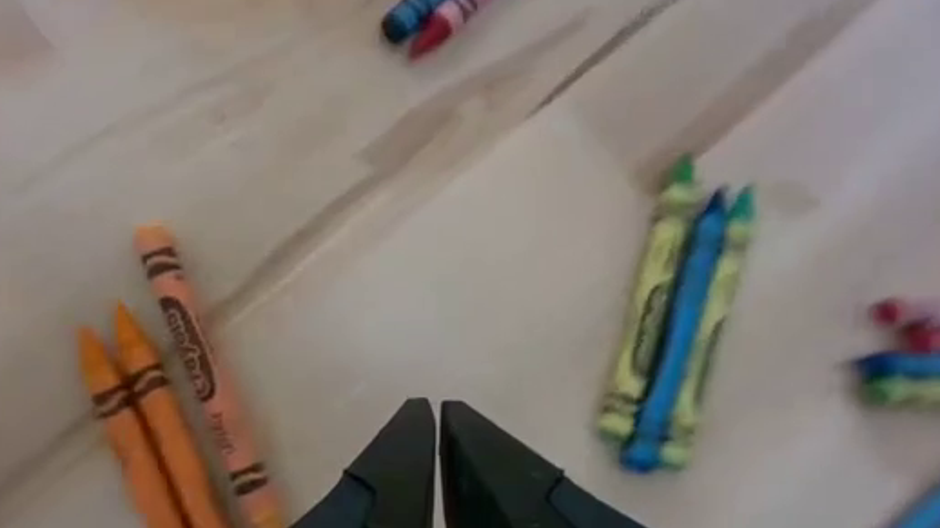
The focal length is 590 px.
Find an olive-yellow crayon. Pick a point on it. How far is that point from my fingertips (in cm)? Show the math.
Where the fingertips would meet: at (439, 425), depth ≈ 11.0 cm
Olive-yellow crayon: at (679, 198), depth ≈ 17.7 cm
Forward = object depth − fingertip depth = 17.7 − 11.0 = 6.7 cm
Right of the fingertips ≈ 7.9 cm
Down from the fingertips ≈ -5.7 cm
Total distance = √(forward² + right² + down²) = √(6.7² + 7.9² + (-5.7)²) = 11.8 cm
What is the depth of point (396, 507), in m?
0.066
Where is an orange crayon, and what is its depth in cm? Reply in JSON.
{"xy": [115, 409], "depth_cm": 14.8}
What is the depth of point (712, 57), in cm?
18.9
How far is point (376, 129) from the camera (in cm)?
17.0
